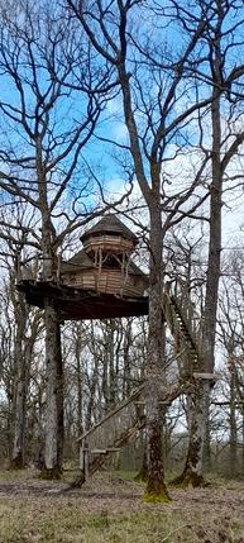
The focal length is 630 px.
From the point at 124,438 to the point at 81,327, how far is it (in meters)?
16.3

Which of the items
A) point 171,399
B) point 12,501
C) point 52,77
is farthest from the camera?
point 52,77

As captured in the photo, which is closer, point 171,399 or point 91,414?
point 171,399

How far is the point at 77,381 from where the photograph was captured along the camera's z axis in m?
32.5

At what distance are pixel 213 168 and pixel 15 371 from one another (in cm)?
1447

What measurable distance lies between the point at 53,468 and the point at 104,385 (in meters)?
12.7

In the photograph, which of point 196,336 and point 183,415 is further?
point 183,415

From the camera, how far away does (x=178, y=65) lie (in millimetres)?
9073

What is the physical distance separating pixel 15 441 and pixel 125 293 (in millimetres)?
9019

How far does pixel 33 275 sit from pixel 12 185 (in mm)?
12001

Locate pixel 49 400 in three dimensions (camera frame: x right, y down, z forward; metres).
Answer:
(-2.01, 3.60, 17.16)

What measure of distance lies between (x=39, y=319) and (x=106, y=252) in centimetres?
917

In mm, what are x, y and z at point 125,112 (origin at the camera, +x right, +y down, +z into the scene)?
(62, -3278, 13668)

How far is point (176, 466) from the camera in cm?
3285

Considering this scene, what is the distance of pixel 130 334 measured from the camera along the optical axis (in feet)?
99.8

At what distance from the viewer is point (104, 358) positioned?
30.9m

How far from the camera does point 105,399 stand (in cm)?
2978

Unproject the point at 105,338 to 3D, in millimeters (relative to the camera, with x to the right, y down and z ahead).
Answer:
(-804, 3293, 30542)

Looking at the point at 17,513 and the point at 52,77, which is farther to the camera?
the point at 52,77

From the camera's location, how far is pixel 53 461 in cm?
1695

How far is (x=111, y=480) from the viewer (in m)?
17.8

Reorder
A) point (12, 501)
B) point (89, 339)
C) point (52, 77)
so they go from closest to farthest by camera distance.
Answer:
point (12, 501)
point (52, 77)
point (89, 339)

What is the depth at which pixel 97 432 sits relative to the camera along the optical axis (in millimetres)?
15793
